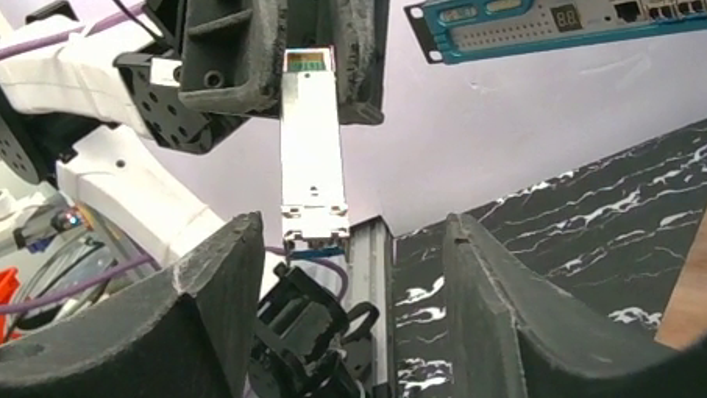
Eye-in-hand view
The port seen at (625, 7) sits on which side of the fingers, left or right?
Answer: To line up with the port seen at (625, 7), the gripper must shift right.
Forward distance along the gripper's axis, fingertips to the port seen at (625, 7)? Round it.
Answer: Ignoring sideways offset, the port seen at (625, 7) is ahead of the fingertips along the approach axis by 19 centimeters.
